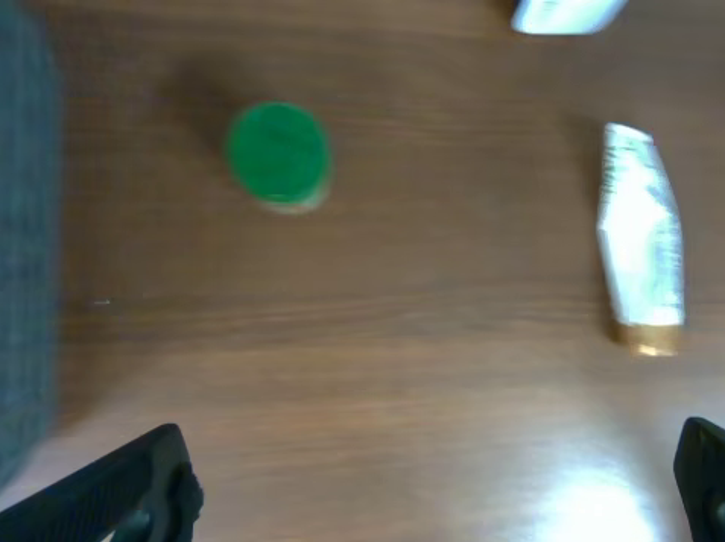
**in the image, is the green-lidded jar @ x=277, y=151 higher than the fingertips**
Yes.

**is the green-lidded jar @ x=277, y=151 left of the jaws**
yes

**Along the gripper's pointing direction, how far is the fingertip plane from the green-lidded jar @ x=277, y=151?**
Still 26.8 cm.

